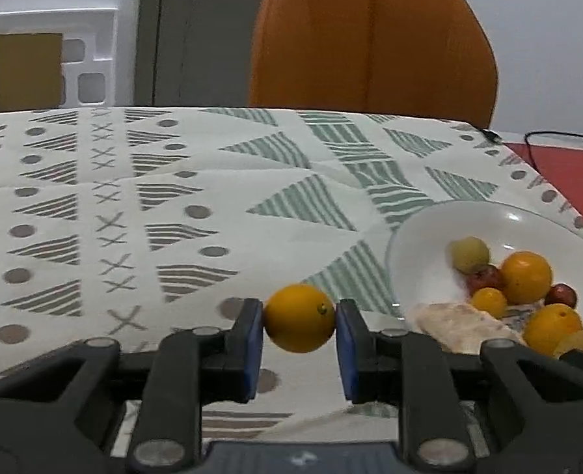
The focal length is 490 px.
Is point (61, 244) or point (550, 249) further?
point (550, 249)

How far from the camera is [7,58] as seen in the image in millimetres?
1298

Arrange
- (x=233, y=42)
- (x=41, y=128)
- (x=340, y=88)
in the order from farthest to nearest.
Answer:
(x=233, y=42)
(x=340, y=88)
(x=41, y=128)

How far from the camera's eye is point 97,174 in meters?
0.349

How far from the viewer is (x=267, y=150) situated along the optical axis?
0.412m

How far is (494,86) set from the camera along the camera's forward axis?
0.783m

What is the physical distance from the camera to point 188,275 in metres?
0.277

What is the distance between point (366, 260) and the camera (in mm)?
323

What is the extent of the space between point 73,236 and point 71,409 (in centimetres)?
24.8

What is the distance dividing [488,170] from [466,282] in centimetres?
20.1

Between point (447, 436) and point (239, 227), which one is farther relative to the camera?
point (239, 227)

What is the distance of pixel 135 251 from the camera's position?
0.288m

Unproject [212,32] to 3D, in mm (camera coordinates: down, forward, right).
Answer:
(-688, 1528, -273)

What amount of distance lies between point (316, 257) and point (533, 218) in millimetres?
173

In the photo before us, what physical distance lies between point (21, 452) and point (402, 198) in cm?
36.2

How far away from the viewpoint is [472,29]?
0.755 m

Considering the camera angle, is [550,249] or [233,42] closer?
[550,249]

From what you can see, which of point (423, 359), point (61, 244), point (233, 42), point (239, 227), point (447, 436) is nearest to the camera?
point (447, 436)

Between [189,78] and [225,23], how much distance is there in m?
0.231

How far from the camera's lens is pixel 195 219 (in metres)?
0.327

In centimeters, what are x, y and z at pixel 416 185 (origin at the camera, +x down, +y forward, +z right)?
(-4.5, 41.7, 11.1)

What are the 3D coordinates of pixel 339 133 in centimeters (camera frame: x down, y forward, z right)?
(-10.2, 47.3, 4.8)

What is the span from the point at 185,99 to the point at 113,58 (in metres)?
0.308
